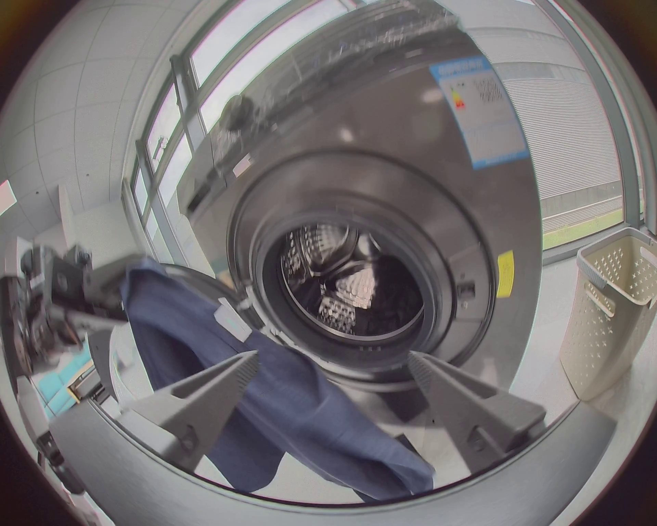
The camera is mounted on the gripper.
Tell me the distance between the camera and point column 316, row 322.
427 mm
How much is the distance from point column 366, row 384 to point column 316, row 322?
190 mm
How far is point column 330, row 360 beyond point column 411, row 342 as seen from the camera?
87 mm
What's the camera depth reading for point column 400, row 193?
177 mm
distance camera point column 374, row 342
365 mm
